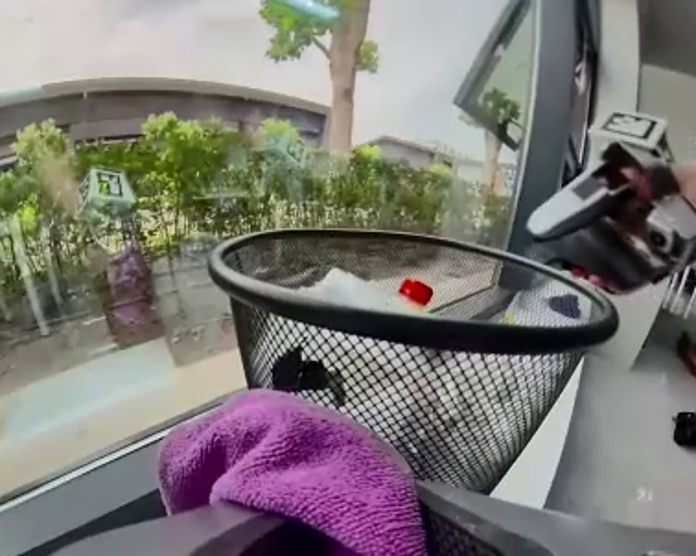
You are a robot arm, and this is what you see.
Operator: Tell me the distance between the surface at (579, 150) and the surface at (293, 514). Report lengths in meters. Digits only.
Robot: 1.883
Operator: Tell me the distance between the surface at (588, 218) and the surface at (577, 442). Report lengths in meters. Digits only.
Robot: 0.919
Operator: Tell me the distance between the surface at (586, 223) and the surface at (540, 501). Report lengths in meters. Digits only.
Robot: 0.315
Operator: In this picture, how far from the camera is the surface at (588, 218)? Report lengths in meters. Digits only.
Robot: 0.192
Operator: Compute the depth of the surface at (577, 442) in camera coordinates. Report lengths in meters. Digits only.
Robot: 0.640
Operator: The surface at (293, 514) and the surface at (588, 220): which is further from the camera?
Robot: surface at (588, 220)
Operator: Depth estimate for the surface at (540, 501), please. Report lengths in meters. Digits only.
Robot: 0.218
